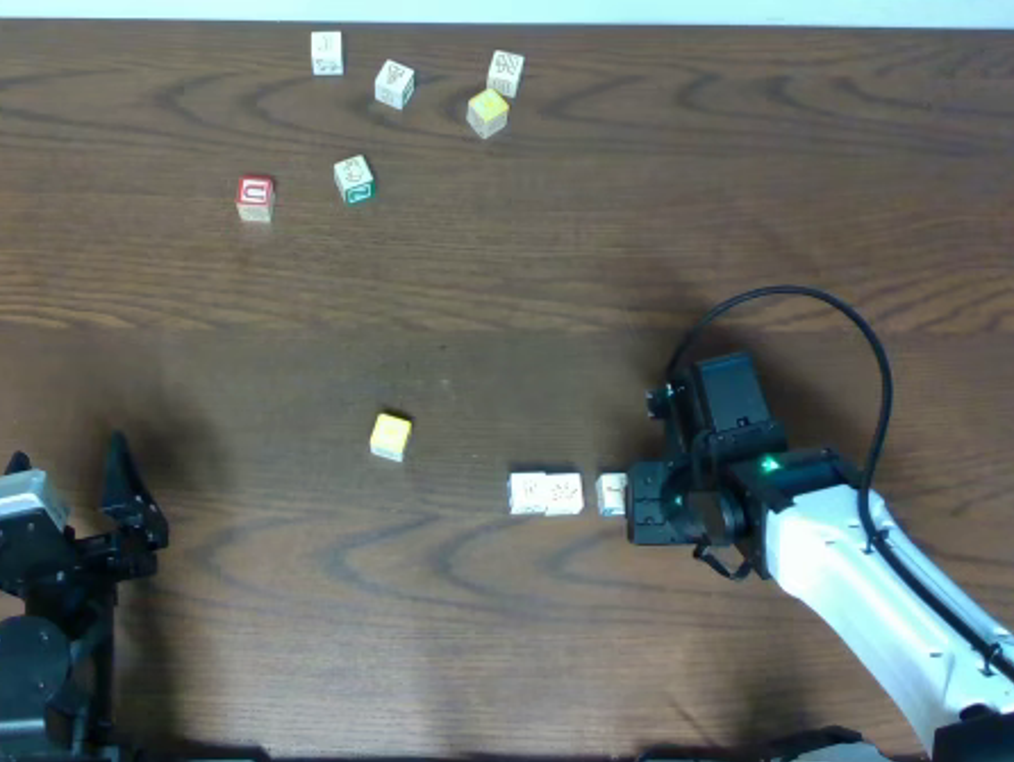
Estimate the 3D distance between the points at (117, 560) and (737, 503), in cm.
40.5
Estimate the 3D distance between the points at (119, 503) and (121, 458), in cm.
4.7
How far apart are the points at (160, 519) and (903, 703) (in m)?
0.481
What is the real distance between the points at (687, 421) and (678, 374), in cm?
3.3
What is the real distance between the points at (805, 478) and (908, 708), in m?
0.149
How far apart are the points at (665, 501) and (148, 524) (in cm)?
38.1
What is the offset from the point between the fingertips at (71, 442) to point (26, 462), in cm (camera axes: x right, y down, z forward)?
-3.4, 1.5, 0.3
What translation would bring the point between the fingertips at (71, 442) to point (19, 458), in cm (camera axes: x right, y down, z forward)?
-3.6, 1.1, -0.6
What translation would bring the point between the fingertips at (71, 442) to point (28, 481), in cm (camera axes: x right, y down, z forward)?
-3.2, 2.8, 0.2
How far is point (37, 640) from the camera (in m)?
0.594
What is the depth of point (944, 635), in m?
0.489
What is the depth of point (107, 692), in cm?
67.1
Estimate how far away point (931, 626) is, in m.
0.496
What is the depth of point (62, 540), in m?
0.688
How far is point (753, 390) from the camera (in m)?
0.687
